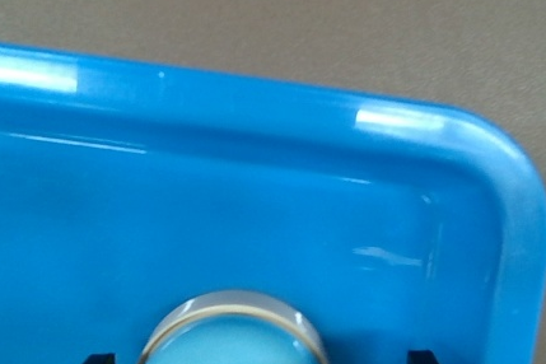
### my fingertips and the blue tray at pixel column 69, row 192, less than 20 cm apart?
A. Yes B. No
A.

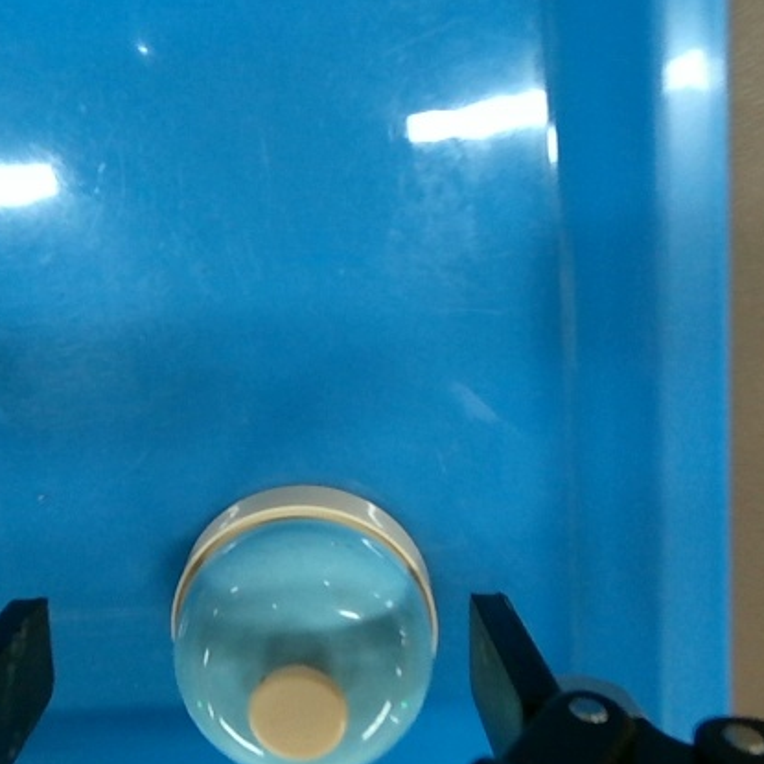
### my fingertips and the blue tray at pixel column 131, row 221, less than 7.3 cm apart?
A. Yes B. No
B.

